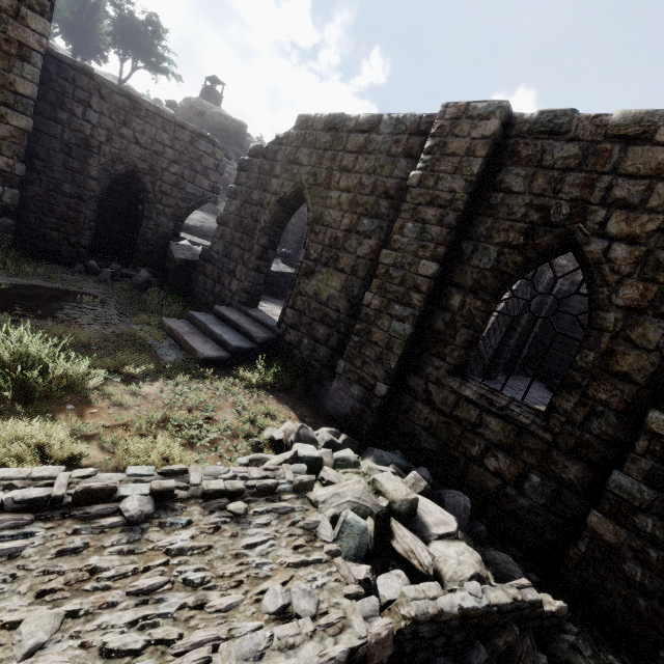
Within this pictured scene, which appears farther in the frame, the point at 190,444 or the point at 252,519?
the point at 190,444

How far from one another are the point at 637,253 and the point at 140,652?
718cm

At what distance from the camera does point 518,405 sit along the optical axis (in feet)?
19.4

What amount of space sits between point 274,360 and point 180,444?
413 centimetres

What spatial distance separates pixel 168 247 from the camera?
1277cm

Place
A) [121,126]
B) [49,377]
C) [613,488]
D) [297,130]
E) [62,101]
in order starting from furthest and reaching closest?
[121,126] → [62,101] → [297,130] → [49,377] → [613,488]

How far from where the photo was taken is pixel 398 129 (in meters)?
7.56

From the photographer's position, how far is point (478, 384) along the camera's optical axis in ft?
20.8

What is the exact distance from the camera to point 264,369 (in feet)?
27.7

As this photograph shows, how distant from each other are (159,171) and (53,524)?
13230mm

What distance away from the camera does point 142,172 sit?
12.2m

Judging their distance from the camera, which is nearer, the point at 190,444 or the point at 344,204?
the point at 190,444

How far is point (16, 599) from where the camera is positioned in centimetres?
220

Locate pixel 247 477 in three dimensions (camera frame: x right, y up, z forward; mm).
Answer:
(-969, -1670, 3805)

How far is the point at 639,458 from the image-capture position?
177 inches

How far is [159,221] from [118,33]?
191ft

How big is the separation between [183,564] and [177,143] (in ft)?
46.5

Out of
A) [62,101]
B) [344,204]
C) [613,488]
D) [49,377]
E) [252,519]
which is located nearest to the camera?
[252,519]

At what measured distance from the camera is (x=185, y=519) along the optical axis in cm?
312

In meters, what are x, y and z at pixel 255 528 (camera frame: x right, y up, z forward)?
(-0.77, -1.97, 3.33)

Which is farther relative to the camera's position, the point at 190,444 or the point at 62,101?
the point at 62,101

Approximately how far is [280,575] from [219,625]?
65cm

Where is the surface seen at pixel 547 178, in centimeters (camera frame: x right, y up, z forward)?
(370, 263, 570)
